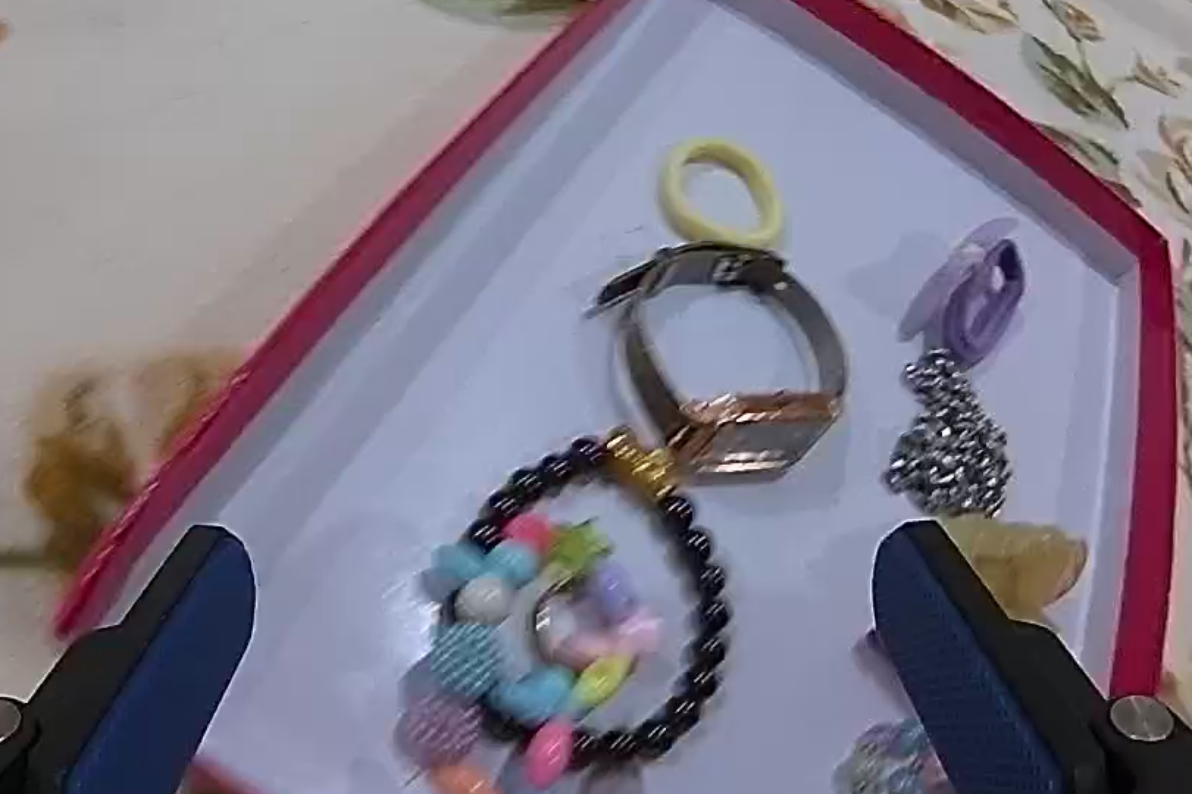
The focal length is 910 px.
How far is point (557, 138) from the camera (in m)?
0.249
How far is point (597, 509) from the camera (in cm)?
19.1
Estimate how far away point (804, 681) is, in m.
0.182
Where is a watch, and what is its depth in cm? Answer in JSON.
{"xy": [732, 435], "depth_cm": 19.5}
